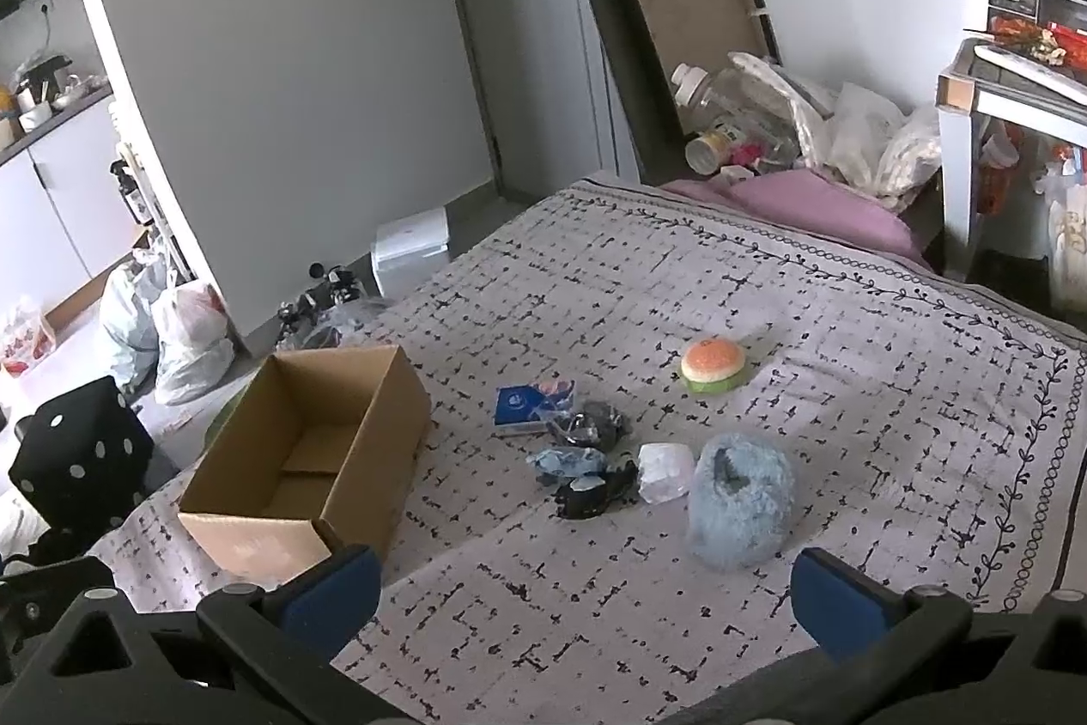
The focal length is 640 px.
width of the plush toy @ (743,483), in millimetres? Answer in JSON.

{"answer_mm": 69}

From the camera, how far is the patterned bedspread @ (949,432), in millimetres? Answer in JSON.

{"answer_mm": 471}

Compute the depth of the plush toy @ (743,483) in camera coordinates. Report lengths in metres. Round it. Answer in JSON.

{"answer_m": 0.42}

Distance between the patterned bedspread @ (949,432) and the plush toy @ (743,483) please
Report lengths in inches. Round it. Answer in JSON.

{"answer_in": 8}

